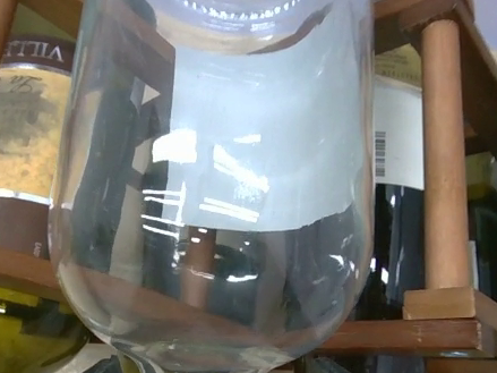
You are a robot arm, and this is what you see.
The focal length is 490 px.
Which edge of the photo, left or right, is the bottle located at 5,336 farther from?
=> Right
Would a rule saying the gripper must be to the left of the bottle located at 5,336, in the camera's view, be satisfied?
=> No
